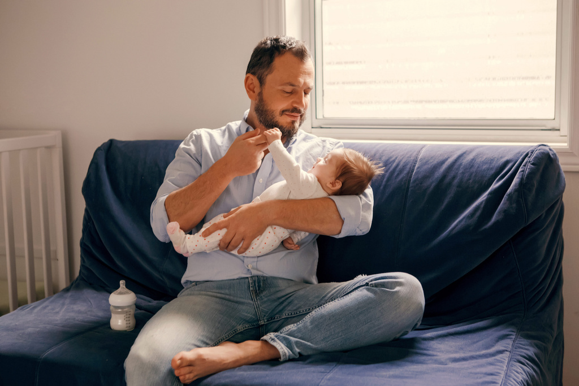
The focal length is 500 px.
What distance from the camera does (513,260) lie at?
1500 mm

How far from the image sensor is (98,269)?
6.47ft

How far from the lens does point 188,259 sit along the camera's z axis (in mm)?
1634

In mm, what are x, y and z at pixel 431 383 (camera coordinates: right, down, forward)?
(332, 447, 1170)

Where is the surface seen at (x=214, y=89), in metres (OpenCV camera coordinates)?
(-0.34, -0.47, 2.29)

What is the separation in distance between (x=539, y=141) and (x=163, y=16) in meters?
1.73

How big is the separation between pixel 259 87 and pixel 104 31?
3.84 ft

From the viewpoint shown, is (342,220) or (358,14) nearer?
(342,220)

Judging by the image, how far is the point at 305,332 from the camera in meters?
1.33

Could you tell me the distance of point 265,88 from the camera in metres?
1.68

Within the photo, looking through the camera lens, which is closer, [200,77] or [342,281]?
[342,281]

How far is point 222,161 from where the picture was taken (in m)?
1.53

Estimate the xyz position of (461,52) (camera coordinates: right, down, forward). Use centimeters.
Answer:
(72, -59, 208)

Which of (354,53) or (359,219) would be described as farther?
(354,53)

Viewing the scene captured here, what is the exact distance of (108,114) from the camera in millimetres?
2488

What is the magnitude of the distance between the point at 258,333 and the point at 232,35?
1.36 meters

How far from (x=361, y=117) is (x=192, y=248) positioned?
44.8 inches

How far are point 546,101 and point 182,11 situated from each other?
1615 mm

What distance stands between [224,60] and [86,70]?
762 mm

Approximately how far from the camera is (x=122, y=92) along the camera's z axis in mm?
2447

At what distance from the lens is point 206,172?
155cm
